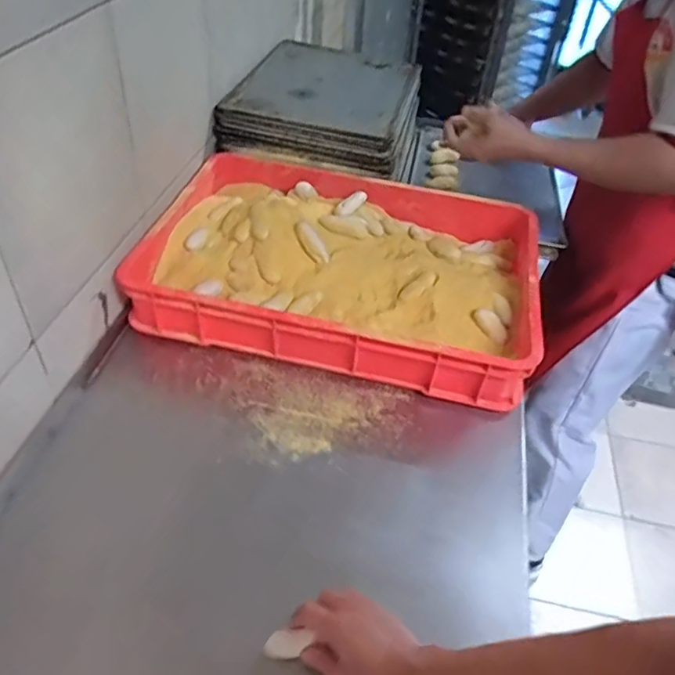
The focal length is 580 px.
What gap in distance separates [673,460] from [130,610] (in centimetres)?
174.4

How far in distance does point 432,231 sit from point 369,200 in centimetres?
13.2

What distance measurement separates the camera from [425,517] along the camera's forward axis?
0.720 metres

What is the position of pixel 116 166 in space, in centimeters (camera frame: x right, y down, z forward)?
(-30.9, -23.9, 81.2)

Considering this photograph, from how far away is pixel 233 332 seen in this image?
841 millimetres

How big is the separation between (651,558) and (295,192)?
4.646 feet

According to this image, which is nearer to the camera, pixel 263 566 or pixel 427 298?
pixel 263 566

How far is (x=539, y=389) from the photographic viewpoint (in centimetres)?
118.7

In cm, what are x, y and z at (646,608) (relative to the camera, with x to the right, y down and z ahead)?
(84.5, 74.0, 159.1)

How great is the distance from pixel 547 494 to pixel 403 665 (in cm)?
89.2

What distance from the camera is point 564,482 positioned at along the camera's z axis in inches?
50.35

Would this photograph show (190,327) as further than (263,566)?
Yes

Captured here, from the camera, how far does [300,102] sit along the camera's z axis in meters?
1.206

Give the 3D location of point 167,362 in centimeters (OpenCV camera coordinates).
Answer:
(-25.3, 3.8, 86.6)

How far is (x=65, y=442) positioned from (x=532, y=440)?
92.8cm

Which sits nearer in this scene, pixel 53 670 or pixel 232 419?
pixel 53 670

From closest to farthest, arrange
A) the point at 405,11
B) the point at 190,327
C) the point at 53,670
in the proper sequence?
1. the point at 53,670
2. the point at 190,327
3. the point at 405,11

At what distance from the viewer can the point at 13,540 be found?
0.613 m

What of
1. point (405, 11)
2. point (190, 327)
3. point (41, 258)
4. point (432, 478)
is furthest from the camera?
point (405, 11)

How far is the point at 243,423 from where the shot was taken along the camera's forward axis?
778 millimetres

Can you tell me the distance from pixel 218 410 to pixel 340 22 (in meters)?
1.748

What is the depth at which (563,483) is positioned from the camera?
1.282 meters

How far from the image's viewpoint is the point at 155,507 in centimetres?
64.3
